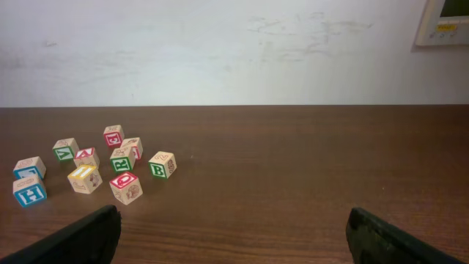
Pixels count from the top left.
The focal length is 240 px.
- the pale block at pixel (30, 167) horizontal offset from tool tip: left 12.9 inches
- forward TCP travel left to the pale block at pixel (30, 167): 9.7 inches
